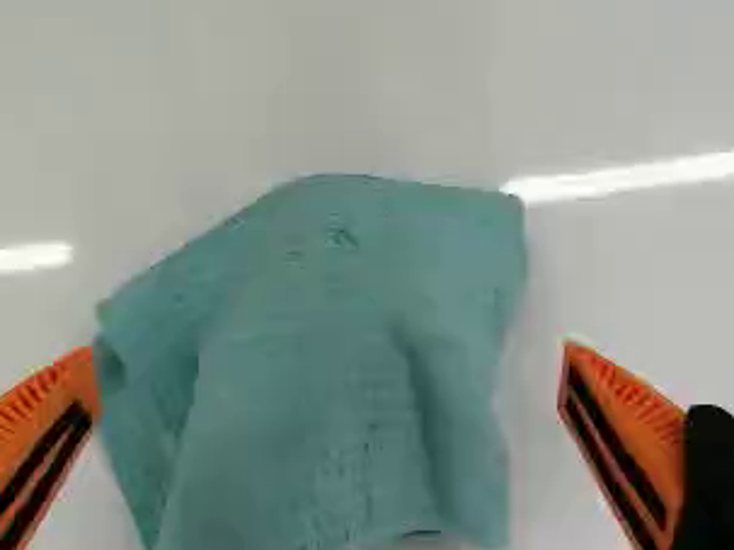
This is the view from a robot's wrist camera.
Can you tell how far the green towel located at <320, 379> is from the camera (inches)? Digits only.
9.4
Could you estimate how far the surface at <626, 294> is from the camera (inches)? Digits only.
12.1
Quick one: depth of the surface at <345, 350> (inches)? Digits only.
9.6
